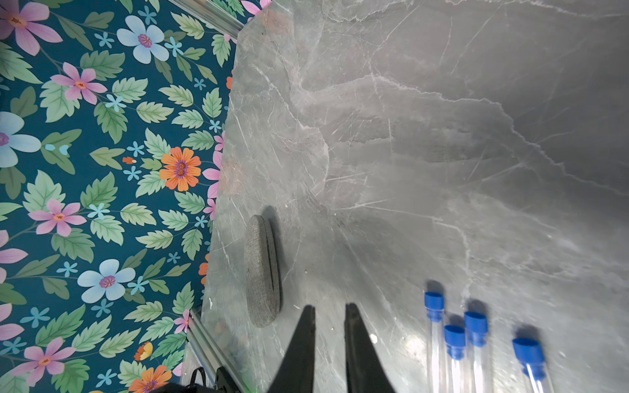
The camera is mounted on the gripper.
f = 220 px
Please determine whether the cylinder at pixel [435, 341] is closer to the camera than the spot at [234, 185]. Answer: Yes
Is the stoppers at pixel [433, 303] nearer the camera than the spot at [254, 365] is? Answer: Yes
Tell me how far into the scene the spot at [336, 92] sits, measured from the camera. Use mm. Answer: The depth is 316 millimetres.
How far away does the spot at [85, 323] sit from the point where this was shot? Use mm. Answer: The spot at [85, 323] sits about 479 millimetres away.
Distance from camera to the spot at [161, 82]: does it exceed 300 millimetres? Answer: Yes
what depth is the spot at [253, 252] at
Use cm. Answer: Estimated at 35.3 centimetres.
